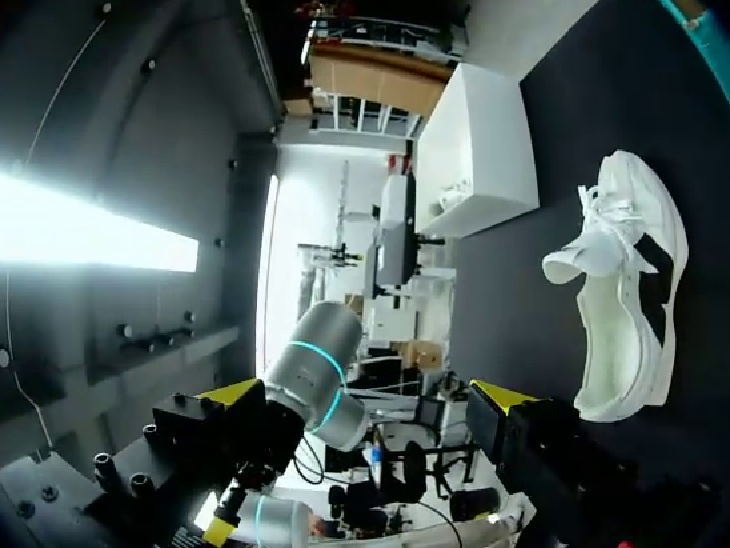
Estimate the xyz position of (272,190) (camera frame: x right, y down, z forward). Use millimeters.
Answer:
(-1639, -1497, 4677)

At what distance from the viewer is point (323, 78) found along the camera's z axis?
2923 mm

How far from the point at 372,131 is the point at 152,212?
392.2cm

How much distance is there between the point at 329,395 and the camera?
0.330 m

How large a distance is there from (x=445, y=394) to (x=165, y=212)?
11.502 feet

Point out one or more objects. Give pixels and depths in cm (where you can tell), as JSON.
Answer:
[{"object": "shoe", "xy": [625, 304]}, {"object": "white lid", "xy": [473, 151], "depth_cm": 41.3}]

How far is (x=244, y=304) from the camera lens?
457.6cm

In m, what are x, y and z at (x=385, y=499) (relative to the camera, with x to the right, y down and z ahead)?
(0.161, 1.803, 1.732)

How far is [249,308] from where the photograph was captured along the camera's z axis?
4.584 meters

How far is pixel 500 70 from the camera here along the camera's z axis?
1723mm

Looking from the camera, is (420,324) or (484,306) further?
(420,324)

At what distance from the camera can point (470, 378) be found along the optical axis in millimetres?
646

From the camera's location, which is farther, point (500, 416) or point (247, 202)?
point (247, 202)

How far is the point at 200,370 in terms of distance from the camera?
11.622 feet

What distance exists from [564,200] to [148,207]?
340.2 centimetres

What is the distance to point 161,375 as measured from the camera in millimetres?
2299

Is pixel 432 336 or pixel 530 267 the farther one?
pixel 432 336

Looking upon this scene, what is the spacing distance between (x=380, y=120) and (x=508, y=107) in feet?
15.732
